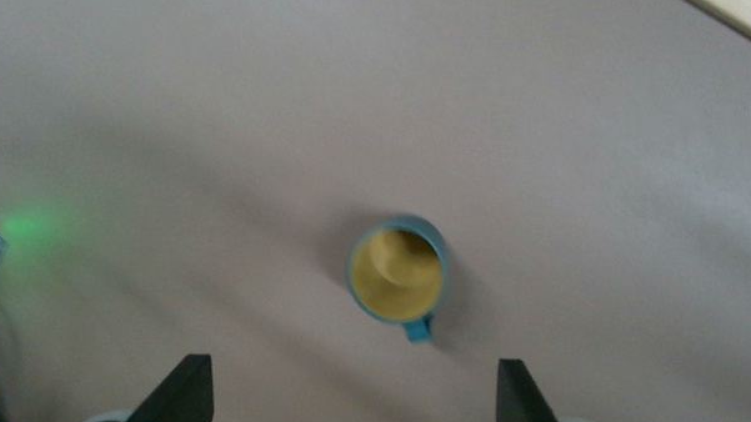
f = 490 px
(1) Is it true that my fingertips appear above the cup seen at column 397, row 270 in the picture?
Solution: no
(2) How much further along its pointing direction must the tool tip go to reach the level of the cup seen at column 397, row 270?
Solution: 29.9 centimetres
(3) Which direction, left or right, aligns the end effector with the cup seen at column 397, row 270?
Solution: right
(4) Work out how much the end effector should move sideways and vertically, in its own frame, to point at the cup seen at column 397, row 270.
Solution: right by 2.1 centimetres / down by 3.0 centimetres
